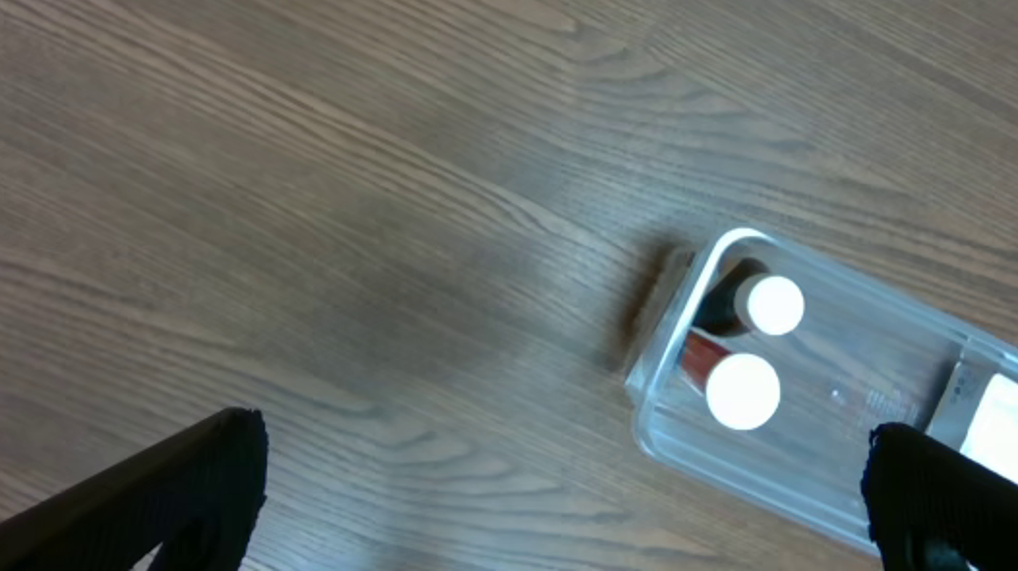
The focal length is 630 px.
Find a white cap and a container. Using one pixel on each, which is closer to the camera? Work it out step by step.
White cap: pixel (744, 384), depth ≈ 28.3 cm
Container: pixel (881, 360), depth ≈ 44.0 cm
Depths: 28.3 < 44.0
Answer: white cap
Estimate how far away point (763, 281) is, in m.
0.310
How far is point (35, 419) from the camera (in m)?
0.378
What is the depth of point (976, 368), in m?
0.423
